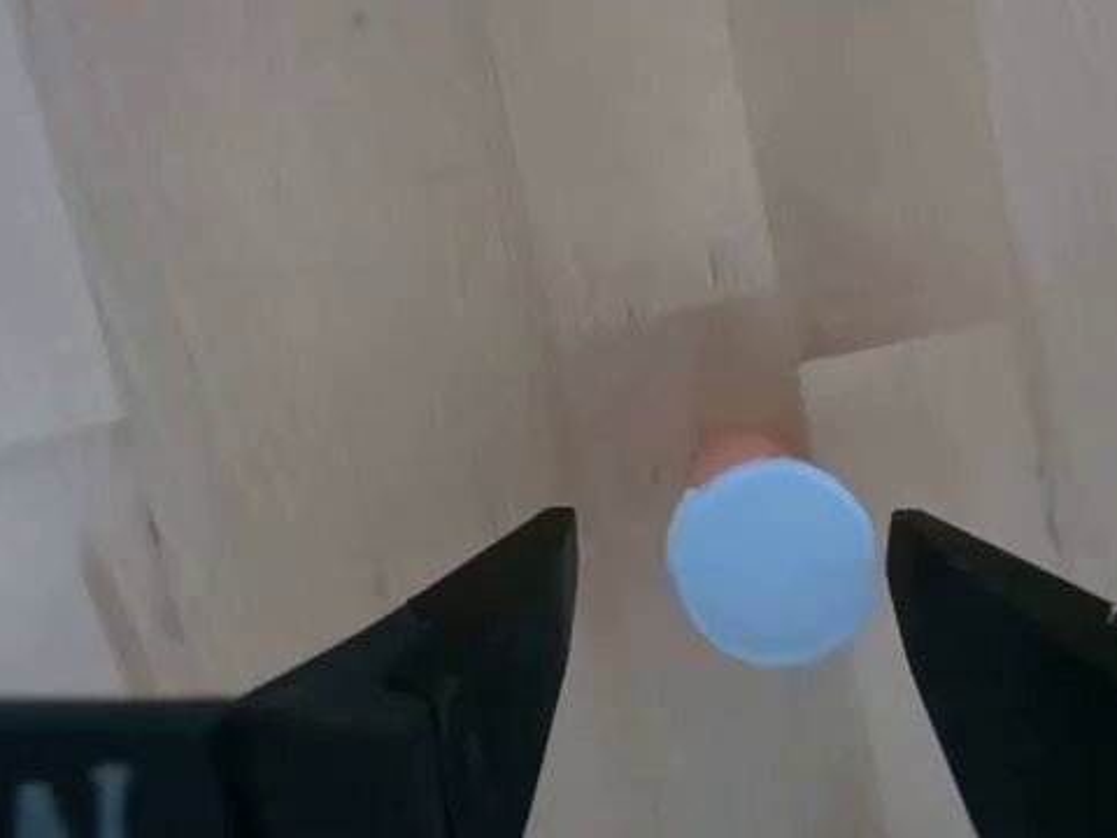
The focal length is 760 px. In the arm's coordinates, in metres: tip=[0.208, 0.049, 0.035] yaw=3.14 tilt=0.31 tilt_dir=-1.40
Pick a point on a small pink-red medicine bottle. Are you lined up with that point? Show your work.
Small pink-red medicine bottle: at (773, 559)
Spot straight below the gripper: (740, 547)
Error right in the image ≈ 0.004 m
Error up in the image ≈ 0.002 m
Image right, in the arm's axes = (cos(yaw), sin(yaw)) = (cos(3.14), sin(3.14)) = (-1.000, 0.002)
Image up, in the arm's axes = (-sin(yaw), cos(yaw)) = (-0.002, -1.000)
Move = error right × image right + error up × image up = 0.004 × (-1.000, 0.002) + 0.002 × (-0.002, -1.000) = (-0.004, -0.002) m
Goal = tip + move = (0.208, 0.049) + (-0.004, -0.002) = (0.204, 0.047) m
Length of the move = √((-0.004)² + (-0.002)²) = 0.004 m
Lined up (within 0.02 m)? 0.004 < 0.02, so yes
